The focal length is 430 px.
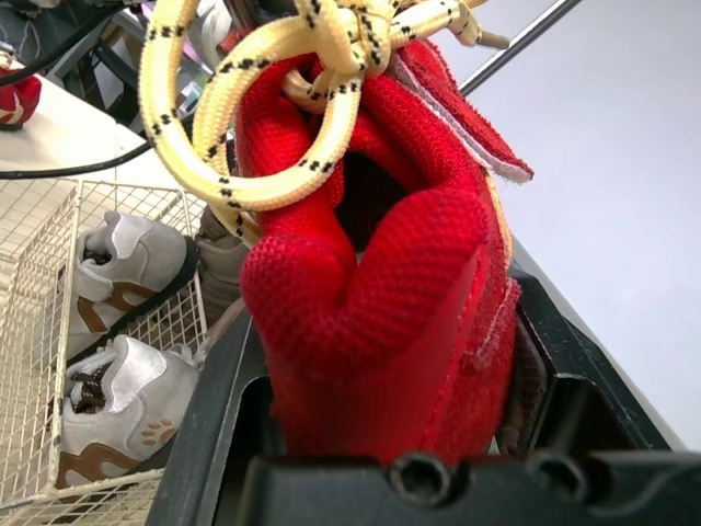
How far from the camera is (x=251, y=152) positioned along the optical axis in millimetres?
64

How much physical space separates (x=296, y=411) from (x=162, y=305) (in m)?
0.29

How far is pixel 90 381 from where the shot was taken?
0.781 ft

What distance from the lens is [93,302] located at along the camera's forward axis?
299 mm

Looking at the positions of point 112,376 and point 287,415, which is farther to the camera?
point 112,376

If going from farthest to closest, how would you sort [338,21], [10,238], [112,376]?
[10,238] → [112,376] → [338,21]

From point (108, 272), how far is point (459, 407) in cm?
28.9

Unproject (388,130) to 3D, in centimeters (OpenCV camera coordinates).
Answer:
(0.6, -2.1, 6.7)

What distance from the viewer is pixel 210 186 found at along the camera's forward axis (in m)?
0.06

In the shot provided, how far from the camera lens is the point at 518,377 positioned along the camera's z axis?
69mm

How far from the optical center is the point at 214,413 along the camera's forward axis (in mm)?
62

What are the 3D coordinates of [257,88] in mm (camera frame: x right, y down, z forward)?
(-14, -26, 64)

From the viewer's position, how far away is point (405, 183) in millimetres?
69

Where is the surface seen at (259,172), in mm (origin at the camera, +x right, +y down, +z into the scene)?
(-14, -13, 63)

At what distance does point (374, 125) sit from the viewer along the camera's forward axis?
0.221 ft

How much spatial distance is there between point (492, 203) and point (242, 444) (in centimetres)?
5.2

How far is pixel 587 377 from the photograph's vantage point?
2.43 inches

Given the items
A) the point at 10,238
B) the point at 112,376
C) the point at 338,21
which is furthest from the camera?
the point at 10,238

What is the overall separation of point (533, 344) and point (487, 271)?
17 millimetres

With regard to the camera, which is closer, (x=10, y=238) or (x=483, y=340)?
(x=483, y=340)

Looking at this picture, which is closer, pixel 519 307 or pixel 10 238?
pixel 519 307

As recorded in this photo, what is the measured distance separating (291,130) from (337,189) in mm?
11

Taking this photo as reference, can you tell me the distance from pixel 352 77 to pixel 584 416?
0.06 m
